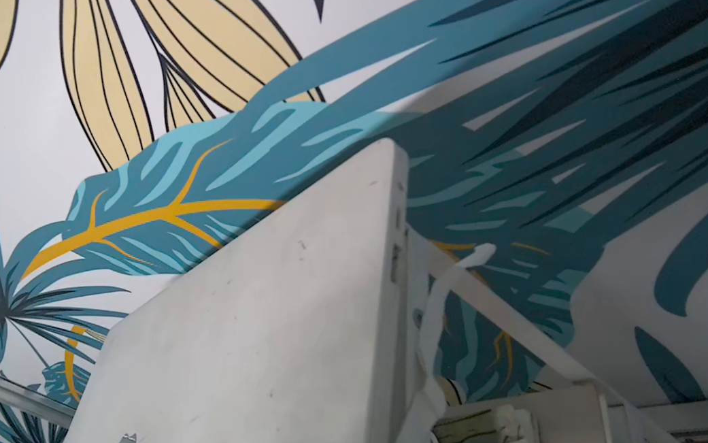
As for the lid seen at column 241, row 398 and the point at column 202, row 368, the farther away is the point at column 202, row 368.
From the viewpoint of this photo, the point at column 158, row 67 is 25.6 centimetres away.
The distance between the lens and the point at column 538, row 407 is 27.4 centimetres.
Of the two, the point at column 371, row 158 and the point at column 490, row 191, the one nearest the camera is the point at column 371, row 158.
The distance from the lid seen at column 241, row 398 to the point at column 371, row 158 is 9.0 centimetres.
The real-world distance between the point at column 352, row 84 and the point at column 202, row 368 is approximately 16.0 centimetres.
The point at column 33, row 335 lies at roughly 54.1 centimetres from the camera.
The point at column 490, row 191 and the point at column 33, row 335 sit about 59.0 centimetres from each other.
